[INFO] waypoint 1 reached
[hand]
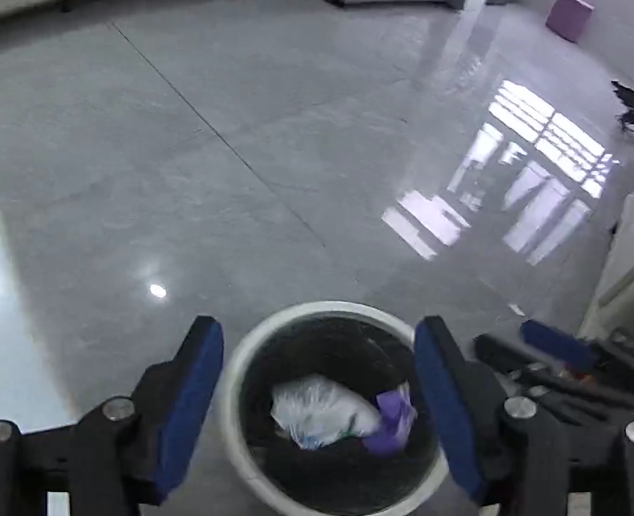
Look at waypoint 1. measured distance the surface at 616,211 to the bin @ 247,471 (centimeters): 151.5
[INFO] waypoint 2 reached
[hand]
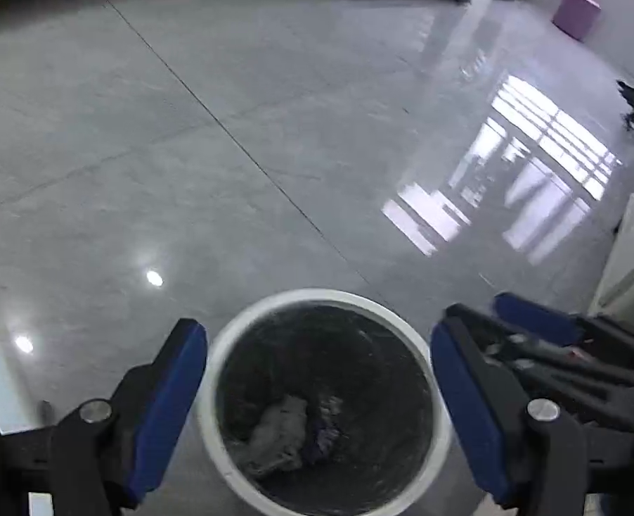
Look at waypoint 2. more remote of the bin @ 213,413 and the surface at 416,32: surface at 416,32
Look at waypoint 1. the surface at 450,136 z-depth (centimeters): 126.2
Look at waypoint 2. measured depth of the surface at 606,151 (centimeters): 152.9
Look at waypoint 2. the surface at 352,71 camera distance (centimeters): 127.2
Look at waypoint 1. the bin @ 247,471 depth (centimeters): 35.9
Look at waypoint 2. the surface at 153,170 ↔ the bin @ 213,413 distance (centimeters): 62.9
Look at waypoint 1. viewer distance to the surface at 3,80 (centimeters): 95.3
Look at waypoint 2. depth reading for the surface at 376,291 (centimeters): 81.1
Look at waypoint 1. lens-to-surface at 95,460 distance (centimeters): 6.4
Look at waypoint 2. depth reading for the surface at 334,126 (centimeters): 108.0
